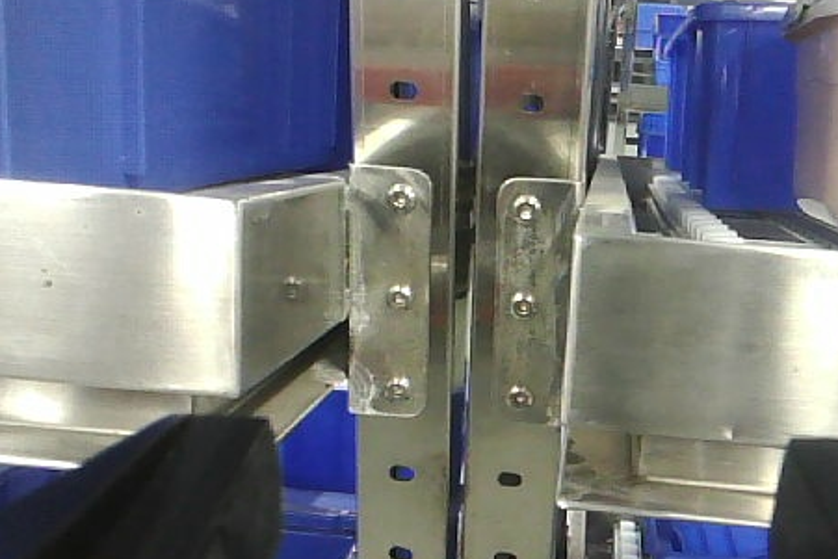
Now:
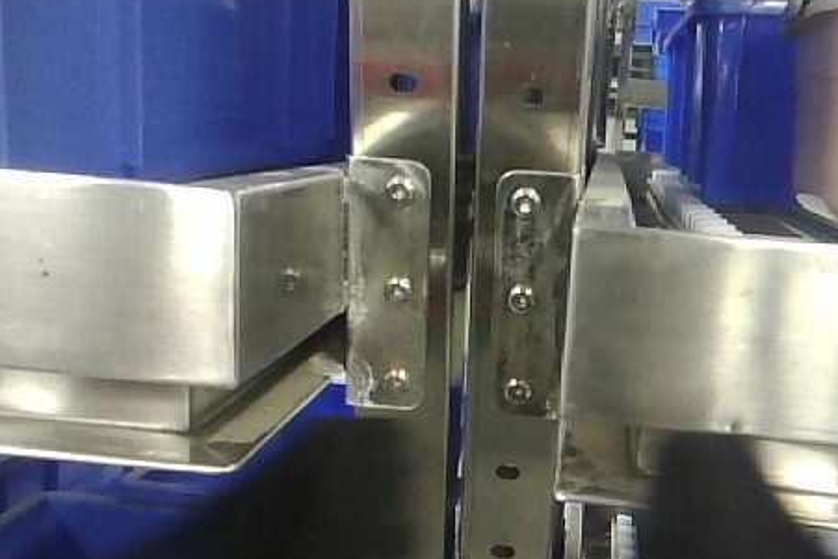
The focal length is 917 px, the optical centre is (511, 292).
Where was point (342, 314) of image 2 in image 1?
[344, 322]
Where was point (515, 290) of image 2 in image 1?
[517, 297]
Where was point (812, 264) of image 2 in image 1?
[814, 270]
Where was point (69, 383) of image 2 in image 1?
[72, 393]
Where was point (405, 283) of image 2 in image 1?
[407, 290]
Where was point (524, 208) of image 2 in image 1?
[526, 215]
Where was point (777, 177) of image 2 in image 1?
[778, 182]
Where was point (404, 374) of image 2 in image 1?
[405, 381]
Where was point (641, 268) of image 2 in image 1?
[643, 275]
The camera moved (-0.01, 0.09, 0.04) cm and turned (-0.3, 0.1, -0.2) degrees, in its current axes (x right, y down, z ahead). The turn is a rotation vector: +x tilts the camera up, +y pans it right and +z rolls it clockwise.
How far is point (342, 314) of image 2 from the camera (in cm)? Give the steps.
Match in image 1: (344, 322)
Lens distortion: small
Corrected for the turn = (344, 322) rotated by (0.3, -0.1, 0.2) degrees = (342, 317)
Parallax in y = 317 - 314 = 3 px, too small to triangulate
Depth by eye ≈ 46.2 cm
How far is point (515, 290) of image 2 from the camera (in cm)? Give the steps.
Match in image 1: (517, 297)
Lens distortion: small
Corrected for the turn = (517, 297) rotated by (0.3, -0.1, 0.2) degrees = (515, 292)
Parallax in y = 292 - 290 = 2 px, too small to triangulate
Depth by eye ≈ 44.9 cm
